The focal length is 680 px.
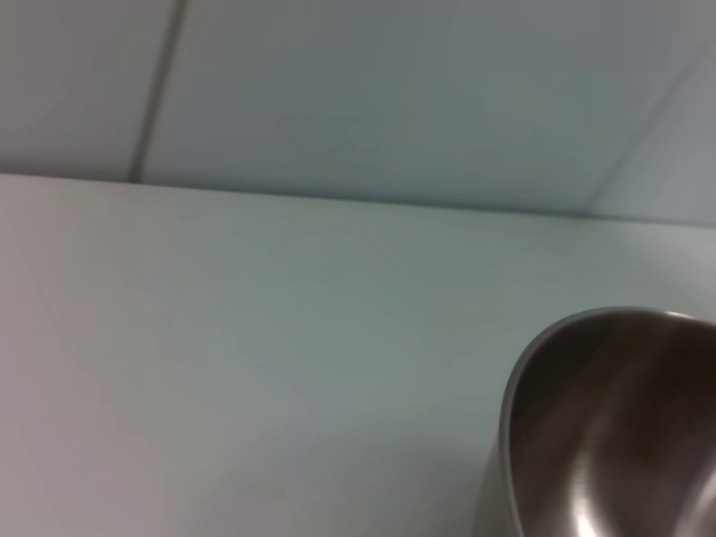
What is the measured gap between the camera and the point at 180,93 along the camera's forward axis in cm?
36.3

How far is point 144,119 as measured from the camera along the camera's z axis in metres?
0.365

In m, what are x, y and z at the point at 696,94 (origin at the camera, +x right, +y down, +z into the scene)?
(0.276, -0.141, 0.549)

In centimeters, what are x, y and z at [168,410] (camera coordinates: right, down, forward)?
(-7.3, 5.6, 27.5)

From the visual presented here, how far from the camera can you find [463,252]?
18.39 inches

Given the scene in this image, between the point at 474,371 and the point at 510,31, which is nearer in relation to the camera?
the point at 474,371

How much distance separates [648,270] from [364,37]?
0.327 meters

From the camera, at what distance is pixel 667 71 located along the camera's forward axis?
513mm

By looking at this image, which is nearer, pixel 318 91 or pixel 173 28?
pixel 173 28

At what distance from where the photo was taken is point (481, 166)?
1.640ft

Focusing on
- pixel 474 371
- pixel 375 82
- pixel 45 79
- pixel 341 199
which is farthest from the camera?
pixel 341 199

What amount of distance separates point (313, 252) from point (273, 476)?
0.160 meters

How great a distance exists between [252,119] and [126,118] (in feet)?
0.226

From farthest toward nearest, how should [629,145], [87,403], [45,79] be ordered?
[629,145], [45,79], [87,403]

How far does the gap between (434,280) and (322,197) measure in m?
0.096

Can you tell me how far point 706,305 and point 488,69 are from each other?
27.9cm

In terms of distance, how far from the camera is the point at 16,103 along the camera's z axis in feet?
1.093

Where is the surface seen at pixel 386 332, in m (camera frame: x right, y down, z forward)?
(0.019, 0.033, 0.365)

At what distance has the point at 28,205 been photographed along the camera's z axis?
13.55 inches

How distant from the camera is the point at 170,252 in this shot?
13.91 inches

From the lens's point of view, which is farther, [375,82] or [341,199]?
[341,199]

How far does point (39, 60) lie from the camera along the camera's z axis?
12.74 inches

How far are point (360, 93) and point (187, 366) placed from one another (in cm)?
20.1
